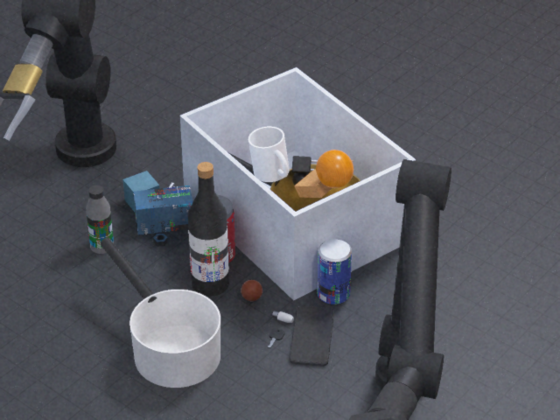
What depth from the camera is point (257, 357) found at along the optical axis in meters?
2.74

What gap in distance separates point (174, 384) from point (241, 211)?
413mm

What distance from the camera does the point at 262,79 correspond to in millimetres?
3453

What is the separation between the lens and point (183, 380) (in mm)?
2668

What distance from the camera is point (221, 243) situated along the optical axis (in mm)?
2795

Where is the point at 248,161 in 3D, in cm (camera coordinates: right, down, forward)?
(-6.9, -10.7, 315.8)

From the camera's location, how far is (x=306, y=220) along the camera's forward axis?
2.75 meters

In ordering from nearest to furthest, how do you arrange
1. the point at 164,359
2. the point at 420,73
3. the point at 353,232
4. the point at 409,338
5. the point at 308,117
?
the point at 409,338, the point at 164,359, the point at 353,232, the point at 308,117, the point at 420,73

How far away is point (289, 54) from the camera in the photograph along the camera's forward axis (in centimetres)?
353.4

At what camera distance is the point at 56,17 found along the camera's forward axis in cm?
269.1

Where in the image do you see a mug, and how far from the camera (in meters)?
(269, 154), 2.896 meters

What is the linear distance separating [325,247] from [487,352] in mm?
374

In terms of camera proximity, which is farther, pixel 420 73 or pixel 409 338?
pixel 420 73

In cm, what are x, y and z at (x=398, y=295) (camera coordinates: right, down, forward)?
(21.3, 15.3, 256.5)

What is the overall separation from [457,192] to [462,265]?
239mm

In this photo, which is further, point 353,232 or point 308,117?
point 308,117

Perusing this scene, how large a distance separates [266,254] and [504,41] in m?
1.04

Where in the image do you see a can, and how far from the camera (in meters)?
(334, 271), 2.789 meters

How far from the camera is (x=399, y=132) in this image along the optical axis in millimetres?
3289
